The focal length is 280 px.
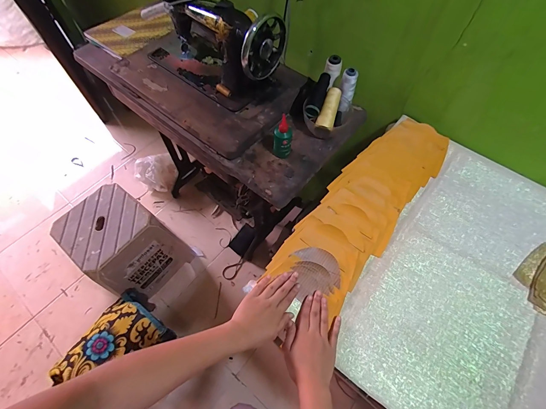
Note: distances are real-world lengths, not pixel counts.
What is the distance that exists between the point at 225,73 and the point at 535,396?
2.968 feet

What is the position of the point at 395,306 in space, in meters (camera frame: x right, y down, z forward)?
(0.229, 0.190, 0.529)

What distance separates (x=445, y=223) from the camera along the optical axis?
0.615m

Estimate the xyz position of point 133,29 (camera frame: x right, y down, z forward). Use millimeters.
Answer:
(-485, -610, 982)

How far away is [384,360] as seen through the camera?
1.591 ft

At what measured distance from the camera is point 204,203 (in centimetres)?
151.4

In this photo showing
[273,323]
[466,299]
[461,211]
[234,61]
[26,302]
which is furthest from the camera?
[26,302]

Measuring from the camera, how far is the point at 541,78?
0.523 metres

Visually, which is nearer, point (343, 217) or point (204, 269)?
point (343, 217)

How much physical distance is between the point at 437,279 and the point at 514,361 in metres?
0.166

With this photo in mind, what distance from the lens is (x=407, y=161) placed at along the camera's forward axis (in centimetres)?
67.5

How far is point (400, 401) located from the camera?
454mm

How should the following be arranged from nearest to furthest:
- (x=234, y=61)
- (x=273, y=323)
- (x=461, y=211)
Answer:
(x=273, y=323)
(x=461, y=211)
(x=234, y=61)

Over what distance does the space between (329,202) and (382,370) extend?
0.322 m

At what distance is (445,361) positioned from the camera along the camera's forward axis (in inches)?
19.02

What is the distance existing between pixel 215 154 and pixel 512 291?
26.94 inches

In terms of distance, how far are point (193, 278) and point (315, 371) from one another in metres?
0.987

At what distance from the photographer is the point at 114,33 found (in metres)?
0.940

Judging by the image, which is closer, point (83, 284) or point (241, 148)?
point (241, 148)

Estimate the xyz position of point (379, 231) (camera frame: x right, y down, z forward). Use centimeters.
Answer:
(22.5, 5.6, 59.9)

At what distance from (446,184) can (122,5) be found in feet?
5.731

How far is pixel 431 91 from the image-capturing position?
26.79 inches

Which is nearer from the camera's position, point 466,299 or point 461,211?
point 466,299
